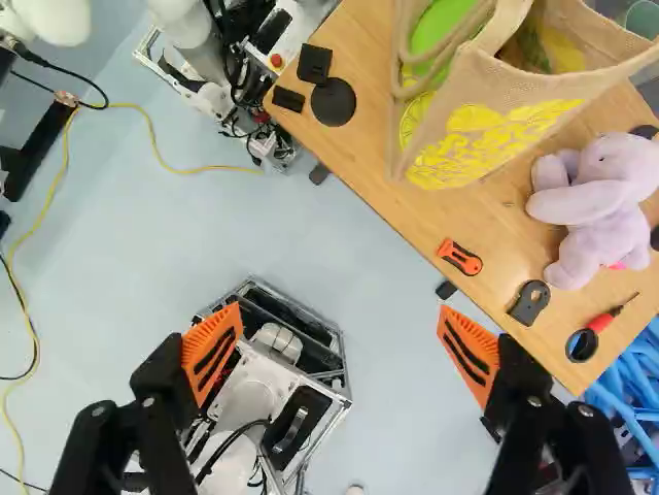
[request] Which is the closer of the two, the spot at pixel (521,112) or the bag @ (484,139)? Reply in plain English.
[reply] Of the spot at pixel (521,112) and the bag @ (484,139), the camera is closer to the spot at pixel (521,112).
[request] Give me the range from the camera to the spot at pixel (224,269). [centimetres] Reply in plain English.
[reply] Relative to the camera, the spot at pixel (224,269) sits at a depth of 124.3 cm.
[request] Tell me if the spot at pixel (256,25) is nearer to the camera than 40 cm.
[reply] No.
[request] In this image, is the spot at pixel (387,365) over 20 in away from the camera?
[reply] Yes.
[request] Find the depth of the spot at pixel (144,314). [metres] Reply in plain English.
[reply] Seen from the camera, the spot at pixel (144,314) lies at a depth of 1.262 m.
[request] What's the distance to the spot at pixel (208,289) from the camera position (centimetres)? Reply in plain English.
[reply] The spot at pixel (208,289) is at a depth of 125.5 cm.
